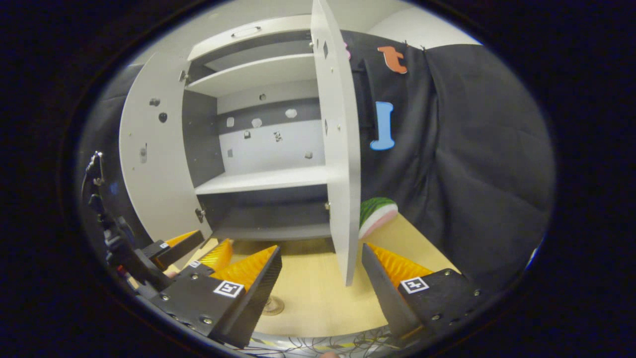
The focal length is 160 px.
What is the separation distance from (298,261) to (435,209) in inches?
37.00

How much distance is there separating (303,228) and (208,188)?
372 millimetres

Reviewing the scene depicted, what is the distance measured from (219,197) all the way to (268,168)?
278 millimetres

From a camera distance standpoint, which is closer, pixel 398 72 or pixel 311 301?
pixel 311 301

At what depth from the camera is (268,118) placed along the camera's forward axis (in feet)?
2.03

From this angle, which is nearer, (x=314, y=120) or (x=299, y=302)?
(x=299, y=302)

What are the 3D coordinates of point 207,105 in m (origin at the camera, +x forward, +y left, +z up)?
(0.485, 0.485, 0.382)

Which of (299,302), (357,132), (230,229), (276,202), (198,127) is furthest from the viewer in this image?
(276,202)

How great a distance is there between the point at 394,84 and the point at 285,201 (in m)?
0.92

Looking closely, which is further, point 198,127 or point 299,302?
point 198,127

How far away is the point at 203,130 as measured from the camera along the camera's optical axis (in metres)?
0.49

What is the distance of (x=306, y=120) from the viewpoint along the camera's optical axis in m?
0.64

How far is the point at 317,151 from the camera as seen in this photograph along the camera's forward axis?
690 mm

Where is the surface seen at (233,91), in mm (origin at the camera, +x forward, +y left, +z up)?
(534, 390, 473)

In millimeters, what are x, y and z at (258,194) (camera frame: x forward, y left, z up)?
(734, 294, -66)

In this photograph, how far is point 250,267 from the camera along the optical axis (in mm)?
99

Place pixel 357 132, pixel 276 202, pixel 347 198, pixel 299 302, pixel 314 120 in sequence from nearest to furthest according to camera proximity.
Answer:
pixel 357 132, pixel 347 198, pixel 299 302, pixel 314 120, pixel 276 202

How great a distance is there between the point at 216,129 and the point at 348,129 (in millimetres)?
695

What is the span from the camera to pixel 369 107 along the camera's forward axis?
2.257 ft

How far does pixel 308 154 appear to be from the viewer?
691mm

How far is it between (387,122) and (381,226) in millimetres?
593

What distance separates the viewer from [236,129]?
618mm

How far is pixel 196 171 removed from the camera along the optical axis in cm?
45.3
